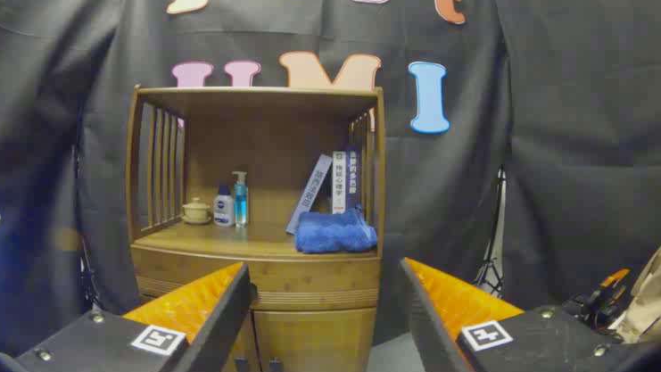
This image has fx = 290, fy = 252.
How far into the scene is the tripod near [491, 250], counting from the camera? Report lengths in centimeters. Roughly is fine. approximately 120 cm
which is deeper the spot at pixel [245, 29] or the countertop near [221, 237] the spot at pixel [245, 29]
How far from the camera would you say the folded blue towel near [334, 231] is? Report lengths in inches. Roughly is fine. approximately 24 in
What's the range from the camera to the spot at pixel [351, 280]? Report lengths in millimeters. approximately 591 mm
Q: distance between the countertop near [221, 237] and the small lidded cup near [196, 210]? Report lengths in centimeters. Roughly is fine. approximately 17 cm
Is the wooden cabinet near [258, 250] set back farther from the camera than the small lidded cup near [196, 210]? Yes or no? no
